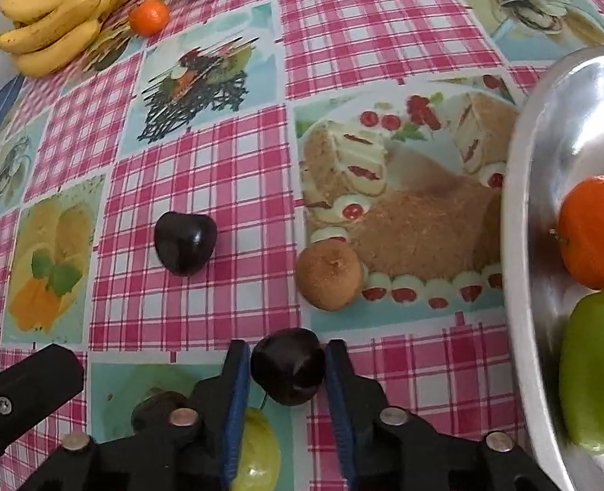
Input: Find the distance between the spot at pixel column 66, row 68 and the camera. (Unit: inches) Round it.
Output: The depth is 13 inches.
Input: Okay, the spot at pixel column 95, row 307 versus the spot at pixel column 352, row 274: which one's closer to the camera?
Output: It's the spot at pixel column 352, row 274.
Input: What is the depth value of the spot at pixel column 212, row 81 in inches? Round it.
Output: The camera is 8 inches from the spot at pixel column 212, row 81.
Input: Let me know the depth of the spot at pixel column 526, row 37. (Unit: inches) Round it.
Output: Close to 6 inches.
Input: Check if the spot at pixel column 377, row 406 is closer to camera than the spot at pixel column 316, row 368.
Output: Yes.
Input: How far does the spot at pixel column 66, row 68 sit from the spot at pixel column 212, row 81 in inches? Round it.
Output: Approximately 11 inches.
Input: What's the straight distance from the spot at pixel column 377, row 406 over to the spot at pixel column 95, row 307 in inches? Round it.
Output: They're about 6 inches apart.
